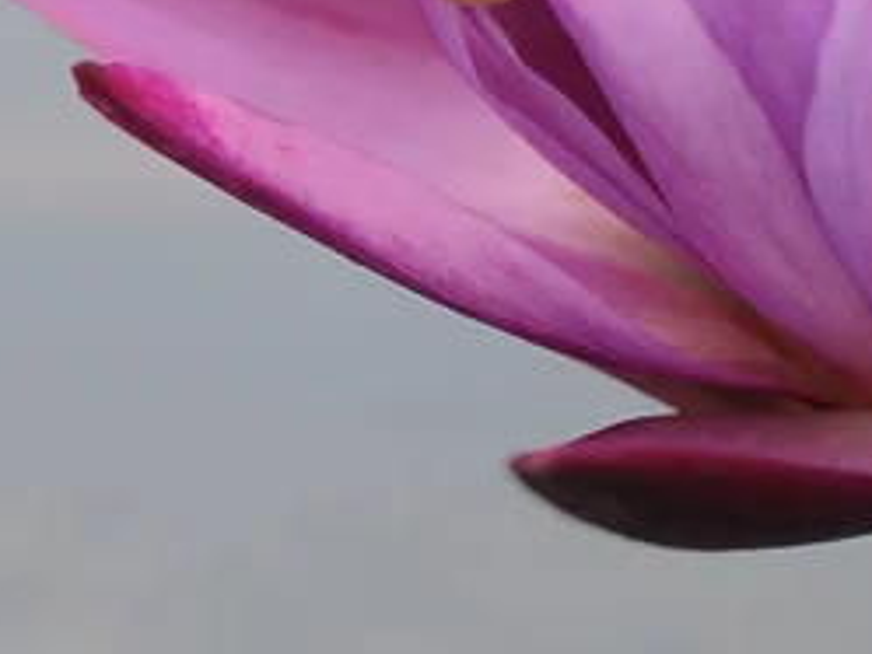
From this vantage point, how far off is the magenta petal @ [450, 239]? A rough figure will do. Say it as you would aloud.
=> fifteen centimetres
